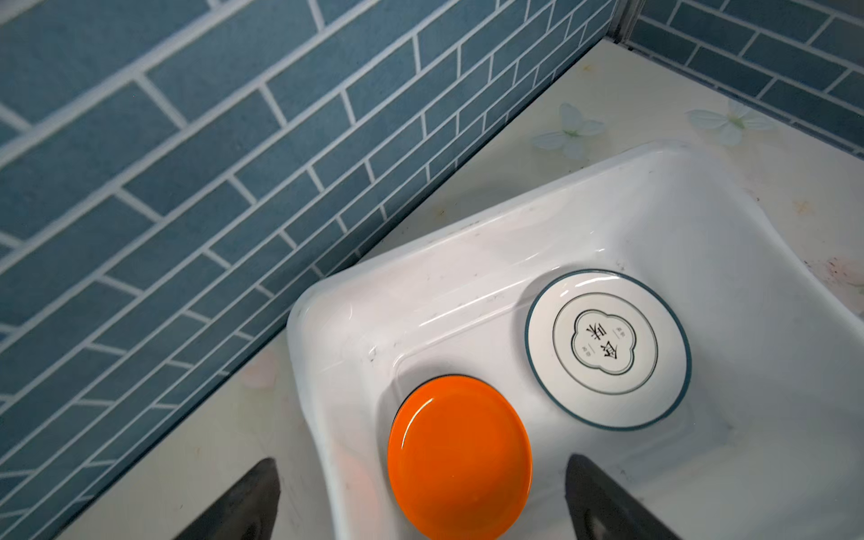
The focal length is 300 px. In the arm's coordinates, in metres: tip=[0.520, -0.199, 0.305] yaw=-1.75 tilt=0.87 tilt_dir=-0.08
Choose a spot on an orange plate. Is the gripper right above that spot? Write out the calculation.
Orange plate: pixel (460, 447)
Going straight down, the gripper lands at: (444, 443)
Error right in the image ≈ 0.018 m
Error up in the image ≈ -0.003 m
Image right, in the arm's axes = (cos(yaw), sin(yaw)) = (cos(-1.75), sin(-1.75)) = (-0.178, -0.984)
Image up, in the arm's axes = (-sin(yaw), cos(yaw)) = (0.984, -0.178)
Move = error right × image right + error up × image up = 0.018 × (-0.178, -0.984) + (-0.003) × (0.984, -0.178) = (-0.006, -0.017) m
Target = tip + move = (0.520, -0.199) + (-0.006, -0.017) = (0.514, -0.216) m
Length of the move = √((-0.006)² + (-0.017)²) = 0.018 m
Lined up (within 0.02 m)? 0.018 < 0.02, so yes
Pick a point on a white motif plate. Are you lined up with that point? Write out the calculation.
White motif plate: pixel (607, 347)
Going straight down, the gripper lands at: (444, 443)
Error right in the image ≈ 0.205 m
Error up in the image ≈ 0.098 m
Image right, in the arm's axes = (cos(yaw), sin(yaw)) = (cos(-1.75), sin(-1.75)) = (-0.178, -0.984)
Image up, in the arm's axes = (-sin(yaw), cos(yaw)) = (0.984, -0.178)
Move = error right × image right + error up × image up = 0.205 × (-0.178, -0.984) + 0.098 × (0.984, -0.178) = (0.060, -0.219) m
Target = tip + move = (0.520, -0.199) + (0.060, -0.219) = (0.580, -0.418) m
Length of the move = √(0.060² + (-0.219)²) = 0.227 m
Lined up (within 0.02 m)? 0.227 ≥ 0.02, so no
